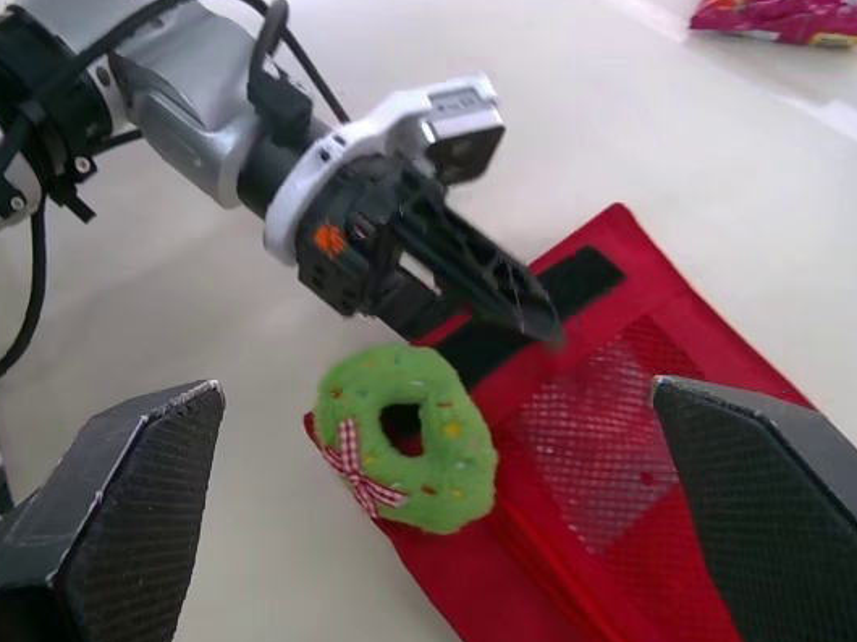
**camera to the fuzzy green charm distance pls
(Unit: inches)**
Approximately 9.7 in.

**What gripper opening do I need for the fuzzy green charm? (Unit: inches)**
Approximately 2.3 in.

